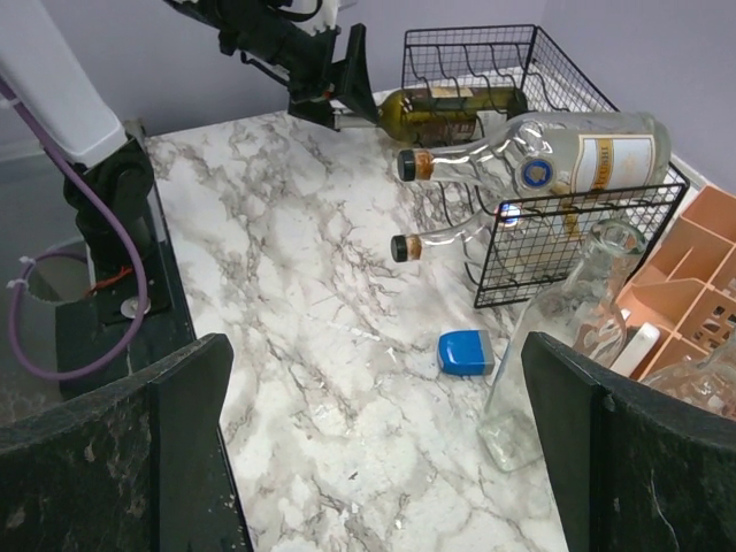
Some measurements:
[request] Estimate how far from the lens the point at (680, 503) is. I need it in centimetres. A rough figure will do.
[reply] The depth is 7 centimetres.
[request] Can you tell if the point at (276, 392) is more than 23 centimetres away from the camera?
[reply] yes
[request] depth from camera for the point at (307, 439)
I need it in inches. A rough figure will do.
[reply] 18 inches.
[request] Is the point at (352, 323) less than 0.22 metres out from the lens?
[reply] no
